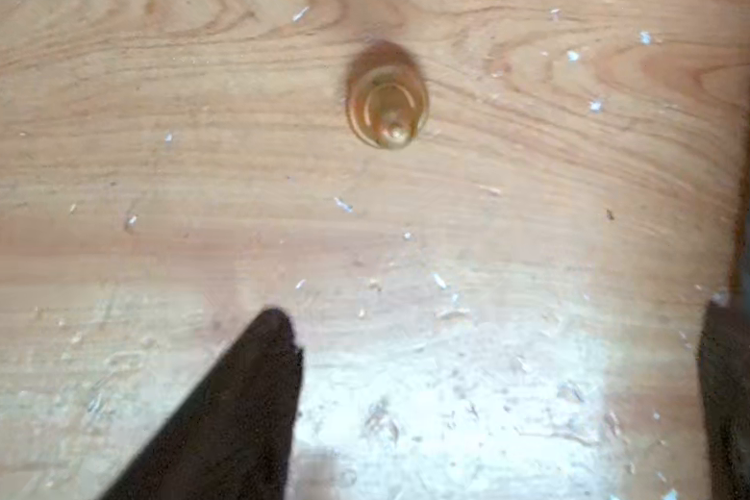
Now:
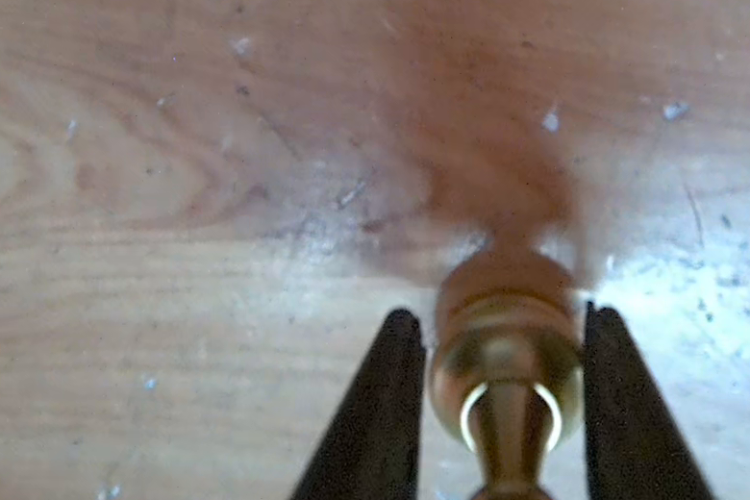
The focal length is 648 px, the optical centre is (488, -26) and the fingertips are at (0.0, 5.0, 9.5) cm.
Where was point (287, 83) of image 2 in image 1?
out of view
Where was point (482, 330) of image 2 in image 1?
[367, 74]
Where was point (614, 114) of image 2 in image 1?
out of view
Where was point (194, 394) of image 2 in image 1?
[196, 144]
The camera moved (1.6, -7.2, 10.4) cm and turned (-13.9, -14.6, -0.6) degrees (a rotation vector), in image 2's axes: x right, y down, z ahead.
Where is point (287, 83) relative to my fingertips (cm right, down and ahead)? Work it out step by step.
In image 1: out of view, so can't triangulate
Estimated depth ≈ 9.9 cm
Right of the camera = (x − centre x) × depth ÷ focal length = (287 − 488) × 9.9 ÷ 648 = -3.1 cm
Down from the camera = (y − centre y) × depth ÷ focal length = (83 − (-26)) × 9.9 ÷ 648 = 1.7 cm
From the fingertips = (right, down, depth) − fingertips = (-3.1, 1.7, 9.9) − (0.0, 5.0, 9.5) = (-3.1, -3.3, 0.4) cm
Is that point where the fingertips would close? no
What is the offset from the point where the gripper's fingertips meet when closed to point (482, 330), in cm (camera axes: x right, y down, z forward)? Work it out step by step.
In image 1: (367, 74)
Lens distortion: small
With the camera's turn undone = (367, 74) rotated by (13.9, 14.6, 0.6) degrees = (534, -86)
Shift in y = -86 − 330 = -416 px
Pixels from centre = -86 − (-26) = -60 px
Depth = (focal length × move down − pixels from centre × move ahead) ÷ shift = (648 × (-7.2) − (-60) × 10.4) ÷ (-416) = (-4665.6 − (-624)) ÷ (-416) = -4041.6 ÷ (-416) = 9.7 cm
Right of the camera ≈ -0.1 cm
Down from the camera ≈ 5.0 cm
From the fingertips = (right, down, depth) − fingertips = (-0.1, 5.0, 9.7) − (0.0, 5.0, 9.5) = (-0.1, 0.0, 0.2) cm
Is that point where the fingertips would close? yes
